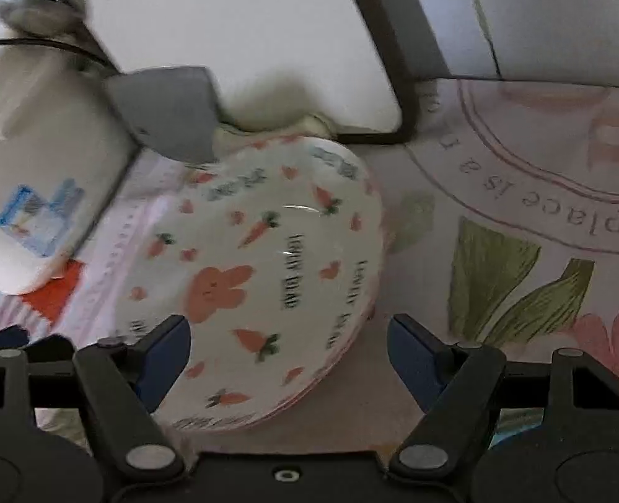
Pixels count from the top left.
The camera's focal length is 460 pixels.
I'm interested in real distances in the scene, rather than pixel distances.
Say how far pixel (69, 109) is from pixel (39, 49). 6.9 centimeters.
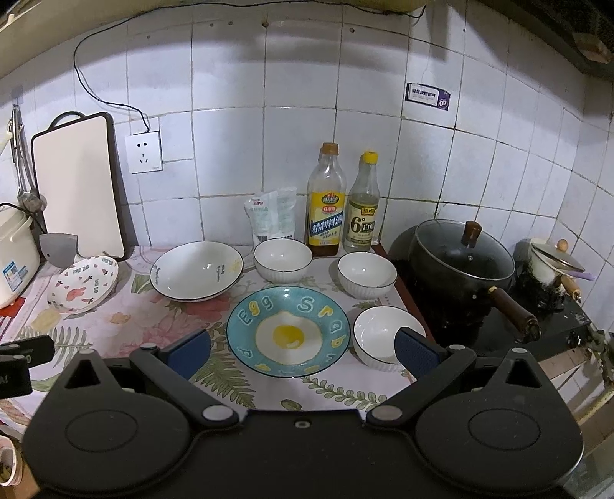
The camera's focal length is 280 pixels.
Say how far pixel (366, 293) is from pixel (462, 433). 48.2 centimeters.
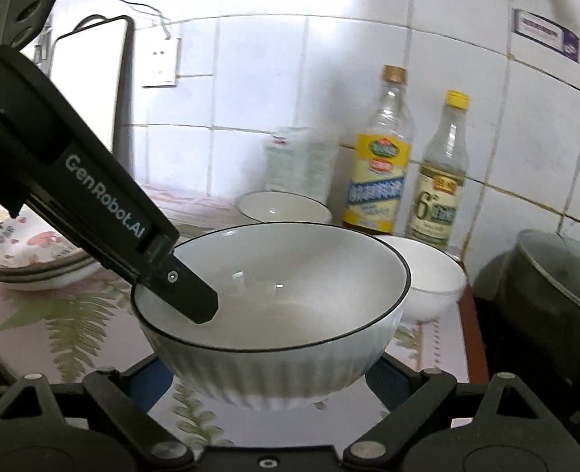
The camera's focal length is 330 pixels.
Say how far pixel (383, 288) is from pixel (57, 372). 24.5 centimeters.
